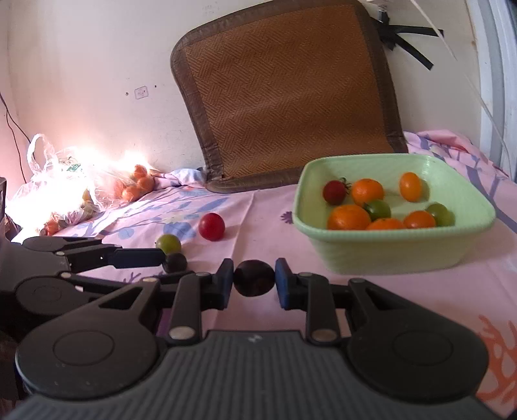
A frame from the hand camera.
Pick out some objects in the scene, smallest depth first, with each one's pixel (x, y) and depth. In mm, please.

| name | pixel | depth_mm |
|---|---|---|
| light green plastic basket | [392, 252] | 144 |
| orange cherry tomato | [389, 223] | 162 |
| green tomato | [442, 216] | 168 |
| orange cherry tomato | [421, 219] | 168 |
| orange cherry tomato | [349, 217] | 189 |
| green tomato | [376, 209] | 200 |
| orange cherry tomato | [410, 186] | 234 |
| green tomato | [169, 244] | 238 |
| orange cherry tomato | [363, 191] | 240 |
| red tomato | [211, 227] | 255 |
| red tomato | [334, 192] | 266 |
| red tomato | [51, 226] | 377 |
| brown woven chair | [269, 89] | 387 |
| red tomato | [131, 194] | 446 |
| red tomato | [119, 186] | 452 |
| red tomato | [146, 183] | 481 |
| red tomato | [140, 171] | 484 |

